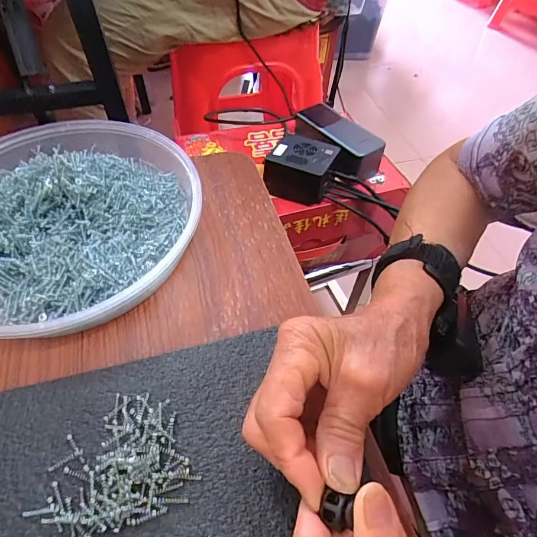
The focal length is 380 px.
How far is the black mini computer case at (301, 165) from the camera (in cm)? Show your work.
Edge pixels: (264, 159), (330, 179)
Physical size ~ 8.8 cm
Size in the image = sqrt((330 - 264)**2 + (179 - 159)**2) = 69 px
Depth = focal length * physical size / size in the image = 380 * 8.8 / 69 = 48.5 cm
